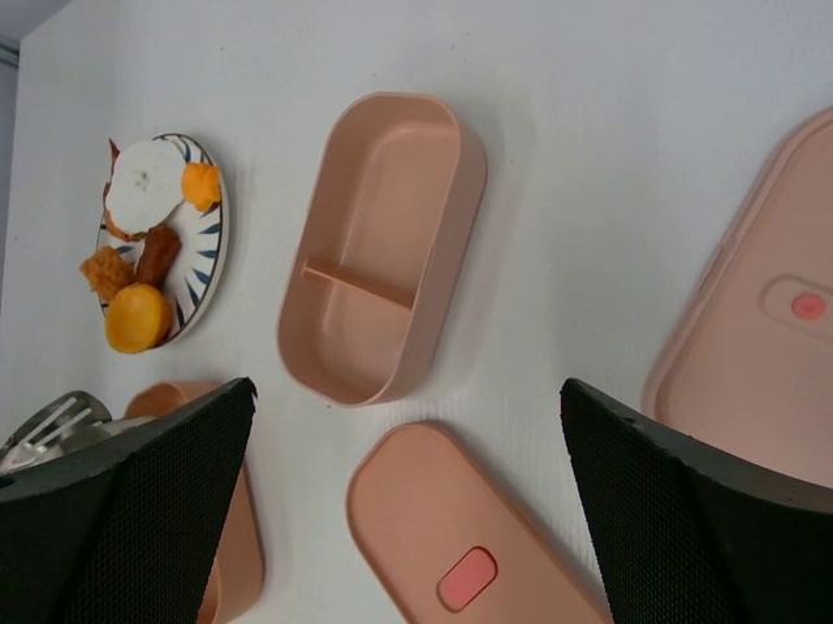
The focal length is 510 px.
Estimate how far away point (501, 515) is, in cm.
28.1
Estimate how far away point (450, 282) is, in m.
0.304
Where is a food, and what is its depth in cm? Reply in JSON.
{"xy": [106, 269], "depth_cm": 47.6}
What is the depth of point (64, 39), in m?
0.651
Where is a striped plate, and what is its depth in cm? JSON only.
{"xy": [189, 286], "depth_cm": 44.9}
